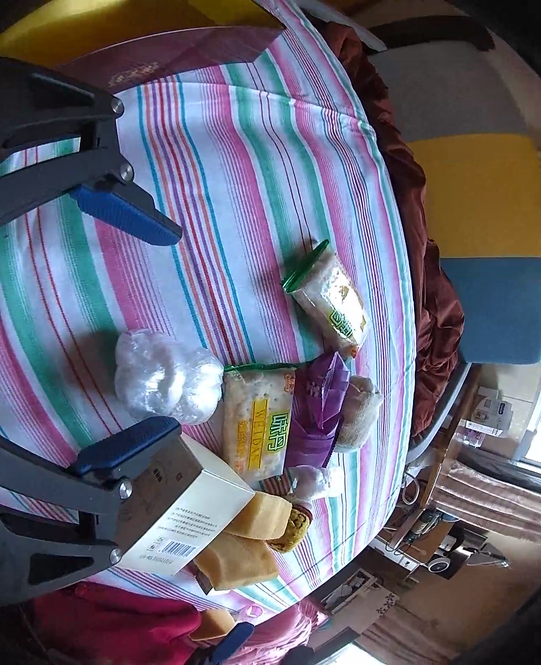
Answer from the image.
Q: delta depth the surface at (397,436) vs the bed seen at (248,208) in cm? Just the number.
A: 19.3
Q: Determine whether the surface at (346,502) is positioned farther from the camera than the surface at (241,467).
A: Yes.
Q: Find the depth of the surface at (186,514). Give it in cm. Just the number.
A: 11.2
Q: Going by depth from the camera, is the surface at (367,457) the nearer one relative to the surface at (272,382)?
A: No.
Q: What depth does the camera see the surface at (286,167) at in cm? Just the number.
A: 17.3
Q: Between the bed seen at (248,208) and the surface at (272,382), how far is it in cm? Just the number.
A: 12.1
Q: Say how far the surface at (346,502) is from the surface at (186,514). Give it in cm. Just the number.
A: 31.7
